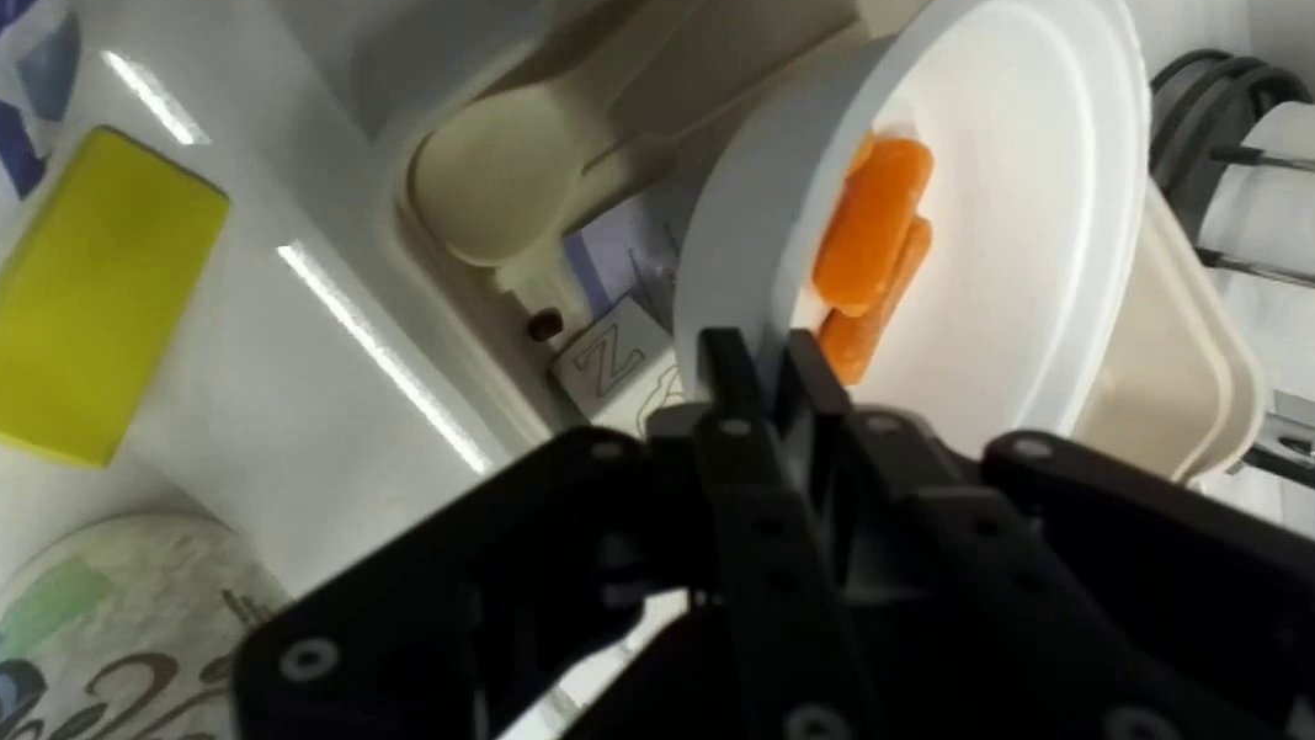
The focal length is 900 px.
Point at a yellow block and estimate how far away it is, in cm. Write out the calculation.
Pixel: (79, 298)
Edge pixels: (7, 443), (168, 161)
Span in pixels = sqrt((168 - 7)^2 + (443 - 161)^2) = 325 px
Actual span ≈ 6.1 cm
Distance from the camera = focal length * actual span / span in pixels = 900 * 6.1 / 325 = 16.9 cm
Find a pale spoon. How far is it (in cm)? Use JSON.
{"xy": [496, 172], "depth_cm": 21.6}
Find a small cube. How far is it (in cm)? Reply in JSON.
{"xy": [608, 363], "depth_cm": 24.2}
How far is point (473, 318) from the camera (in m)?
0.224
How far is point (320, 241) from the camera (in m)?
0.210
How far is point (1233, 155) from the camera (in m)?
0.364
